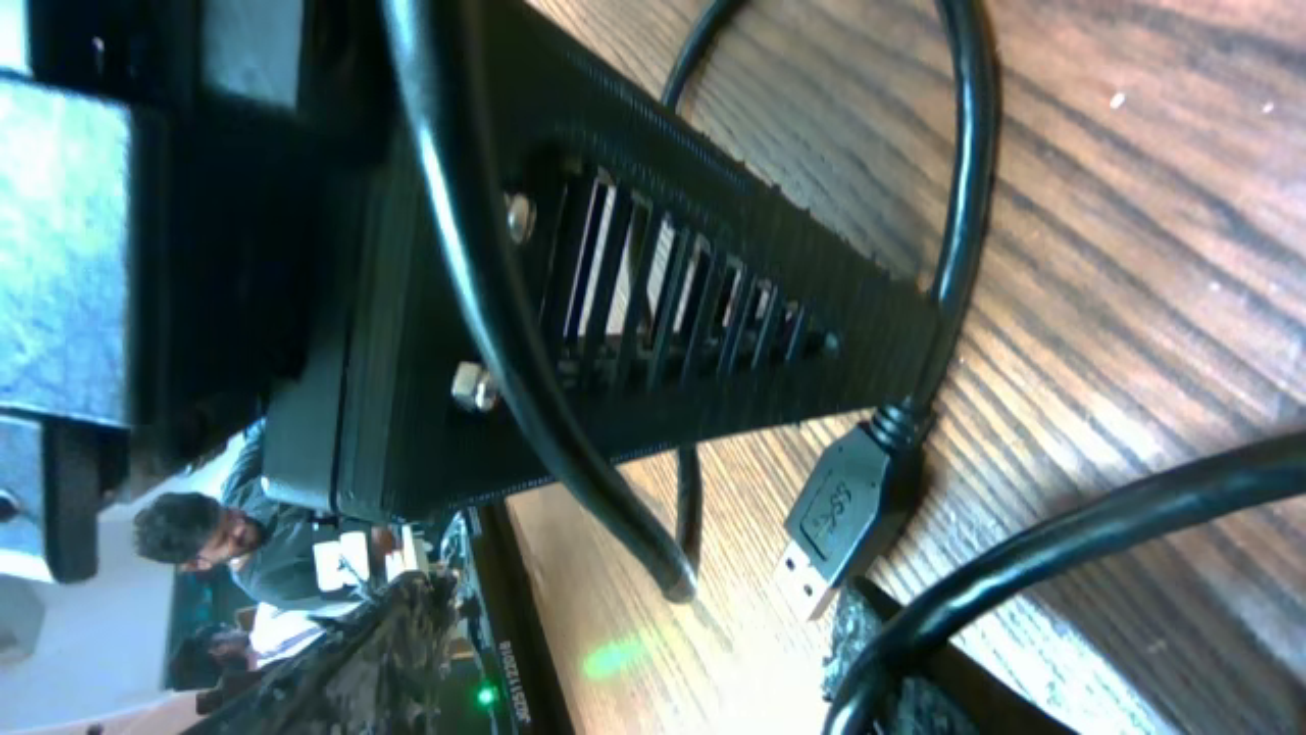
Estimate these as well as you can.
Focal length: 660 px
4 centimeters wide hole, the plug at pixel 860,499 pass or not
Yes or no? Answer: yes
